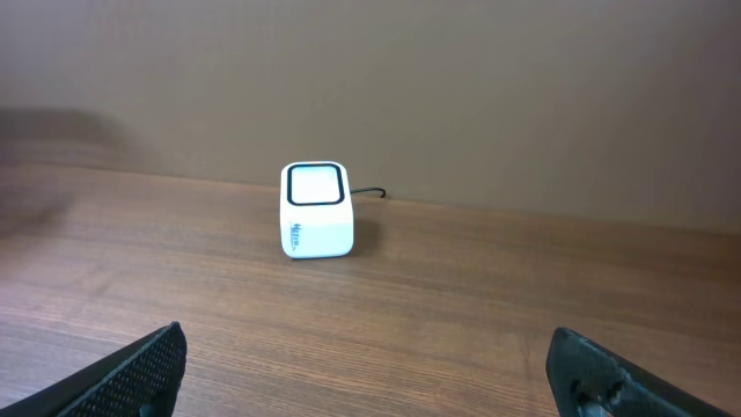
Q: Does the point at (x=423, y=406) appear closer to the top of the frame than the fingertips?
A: no
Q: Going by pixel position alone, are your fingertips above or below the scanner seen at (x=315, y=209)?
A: below
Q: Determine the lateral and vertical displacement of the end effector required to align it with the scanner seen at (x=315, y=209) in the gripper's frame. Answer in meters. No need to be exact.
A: 0.07 meters to the left, 0.12 meters down
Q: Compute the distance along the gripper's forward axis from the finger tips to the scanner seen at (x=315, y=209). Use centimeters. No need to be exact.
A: roughly 35 centimeters
